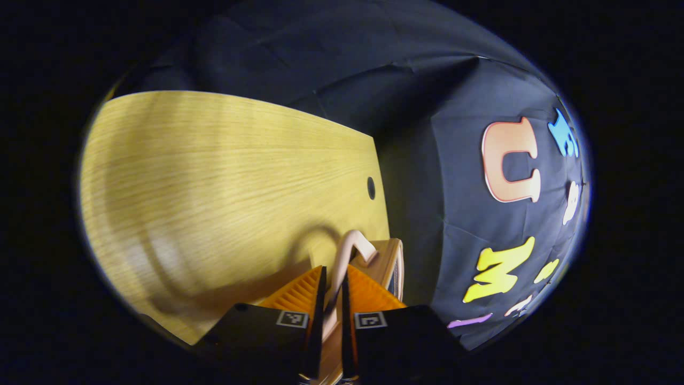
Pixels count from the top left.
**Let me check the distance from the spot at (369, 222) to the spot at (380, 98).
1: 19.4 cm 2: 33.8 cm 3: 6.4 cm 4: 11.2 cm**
2: 33.8 cm

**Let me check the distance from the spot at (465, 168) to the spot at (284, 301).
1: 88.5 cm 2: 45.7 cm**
2: 45.7 cm

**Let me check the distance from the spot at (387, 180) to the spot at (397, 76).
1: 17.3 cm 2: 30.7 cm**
2: 30.7 cm

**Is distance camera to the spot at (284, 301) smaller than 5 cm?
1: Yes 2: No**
2: No

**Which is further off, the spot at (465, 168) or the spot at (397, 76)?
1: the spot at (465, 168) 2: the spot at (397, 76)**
1: the spot at (465, 168)

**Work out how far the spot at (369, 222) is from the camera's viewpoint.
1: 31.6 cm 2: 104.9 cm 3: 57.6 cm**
1: 31.6 cm

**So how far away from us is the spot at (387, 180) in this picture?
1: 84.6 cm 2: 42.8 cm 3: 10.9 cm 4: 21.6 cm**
2: 42.8 cm

